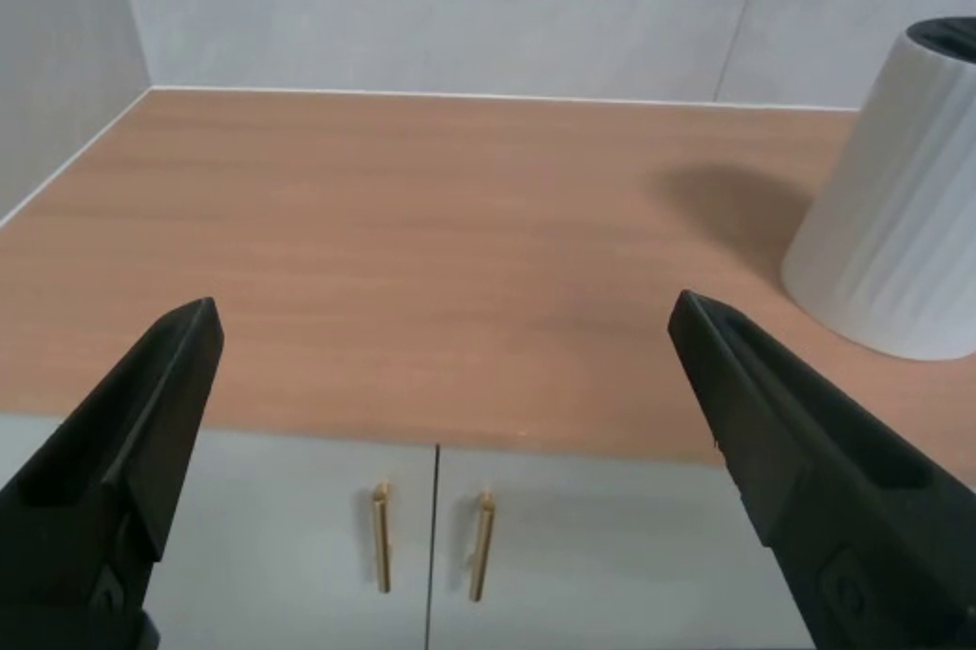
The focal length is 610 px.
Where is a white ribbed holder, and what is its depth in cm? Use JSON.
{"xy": [911, 206], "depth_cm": 39.9}
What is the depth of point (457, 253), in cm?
52.0
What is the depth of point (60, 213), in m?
0.58
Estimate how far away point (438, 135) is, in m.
0.70
